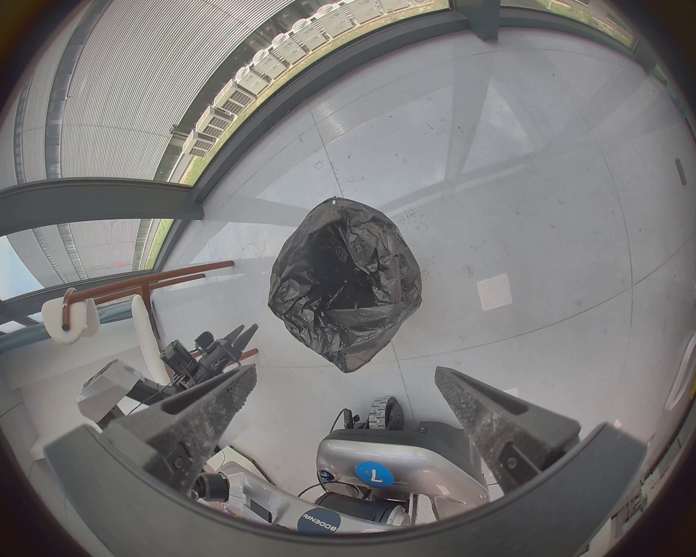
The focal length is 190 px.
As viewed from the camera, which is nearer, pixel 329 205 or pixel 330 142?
pixel 329 205

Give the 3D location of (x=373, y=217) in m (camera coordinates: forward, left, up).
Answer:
(0.249, -0.036, 0.087)

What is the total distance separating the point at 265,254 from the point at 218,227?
14.40 inches

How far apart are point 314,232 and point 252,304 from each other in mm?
625

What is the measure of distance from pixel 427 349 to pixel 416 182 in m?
0.444

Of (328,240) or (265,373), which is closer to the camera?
(328,240)

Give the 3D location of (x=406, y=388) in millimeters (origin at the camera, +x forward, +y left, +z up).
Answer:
(523, -188, -337)

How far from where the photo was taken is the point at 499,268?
1.236ft

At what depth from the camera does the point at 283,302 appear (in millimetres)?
325

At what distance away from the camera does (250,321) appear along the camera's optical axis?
0.778 meters

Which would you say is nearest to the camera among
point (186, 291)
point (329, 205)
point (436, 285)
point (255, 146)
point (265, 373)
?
point (329, 205)

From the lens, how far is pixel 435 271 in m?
0.445

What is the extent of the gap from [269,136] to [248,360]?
3.376 ft

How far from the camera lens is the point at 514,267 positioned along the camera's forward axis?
359mm

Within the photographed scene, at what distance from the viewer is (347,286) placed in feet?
1.218

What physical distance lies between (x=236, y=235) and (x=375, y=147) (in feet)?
2.115

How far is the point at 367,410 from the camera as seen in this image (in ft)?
1.967

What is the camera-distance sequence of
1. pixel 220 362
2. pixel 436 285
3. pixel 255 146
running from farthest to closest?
pixel 255 146
pixel 436 285
pixel 220 362

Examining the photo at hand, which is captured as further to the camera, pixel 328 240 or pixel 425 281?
pixel 425 281

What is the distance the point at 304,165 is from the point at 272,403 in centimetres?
108.6

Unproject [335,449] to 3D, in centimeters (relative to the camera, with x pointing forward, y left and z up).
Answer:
(39.7, 3.1, -45.2)

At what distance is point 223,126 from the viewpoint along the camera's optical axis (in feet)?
1.738

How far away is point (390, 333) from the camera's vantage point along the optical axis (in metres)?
0.281
